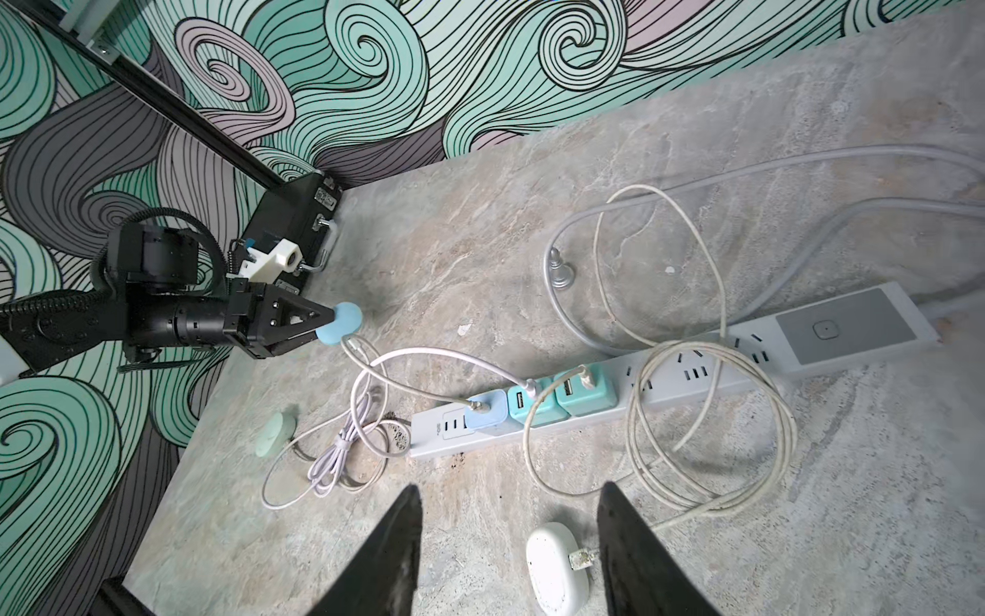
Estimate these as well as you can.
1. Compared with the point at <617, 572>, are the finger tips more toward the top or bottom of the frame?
The finger tips are closer to the top edge than the point at <617, 572>.
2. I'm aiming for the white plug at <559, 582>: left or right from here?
Right.
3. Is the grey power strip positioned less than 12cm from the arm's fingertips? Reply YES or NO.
NO
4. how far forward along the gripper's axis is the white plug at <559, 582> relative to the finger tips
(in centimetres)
Roughly 9cm ahead of the tips.
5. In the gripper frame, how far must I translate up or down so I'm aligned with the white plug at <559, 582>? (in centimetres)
Go 22cm down.
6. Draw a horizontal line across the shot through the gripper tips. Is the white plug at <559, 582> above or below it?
The white plug at <559, 582> appears below the gripper tips in the shot.
